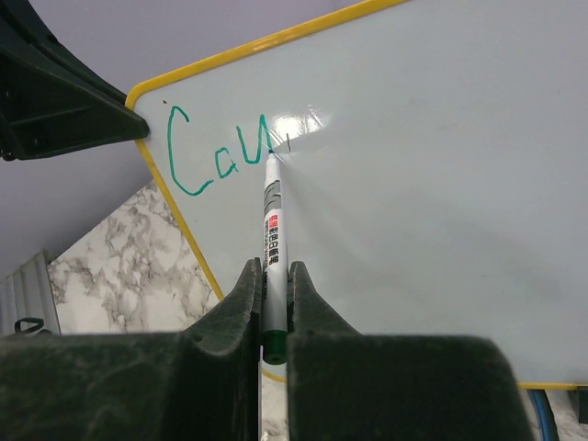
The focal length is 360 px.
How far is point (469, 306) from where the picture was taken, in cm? Roughly 24.5cm.
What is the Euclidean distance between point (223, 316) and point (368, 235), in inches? Around 6.3in, point to point.
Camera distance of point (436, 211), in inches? 8.4in from the camera.
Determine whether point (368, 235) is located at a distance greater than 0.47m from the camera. nope
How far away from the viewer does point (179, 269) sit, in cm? Around 49.7cm.
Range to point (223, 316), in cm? It's roughly 8.7cm from the lens.
